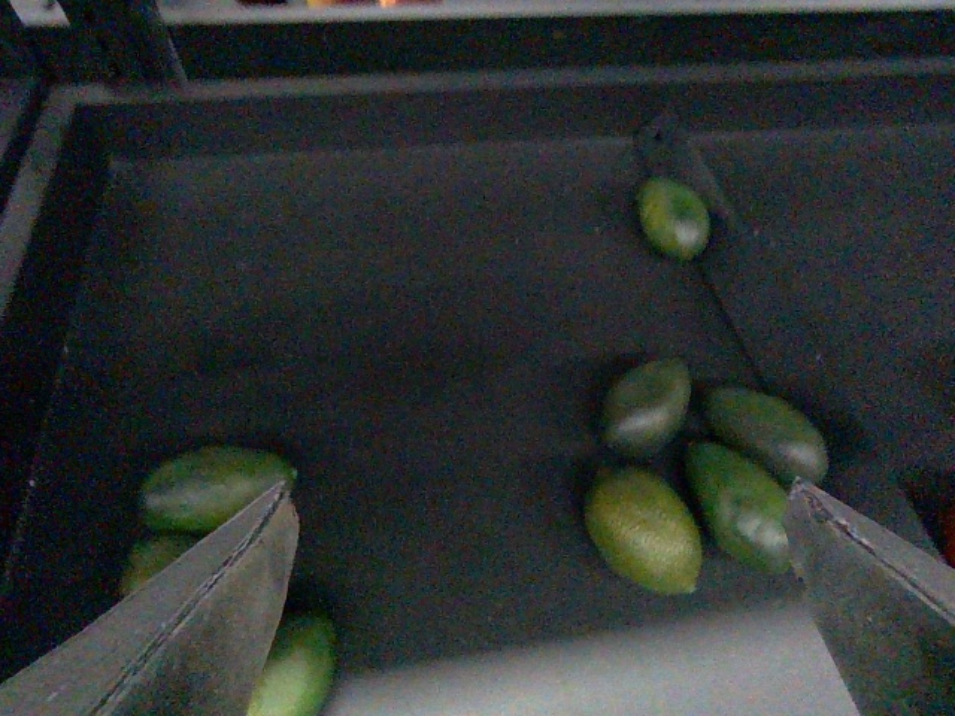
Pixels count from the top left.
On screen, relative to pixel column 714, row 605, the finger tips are higher.
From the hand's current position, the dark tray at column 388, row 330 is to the left.
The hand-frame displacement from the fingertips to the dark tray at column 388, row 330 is 9.0 cm left, 17.0 cm down and 40.1 cm forward.
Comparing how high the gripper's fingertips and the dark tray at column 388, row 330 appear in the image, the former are lower.
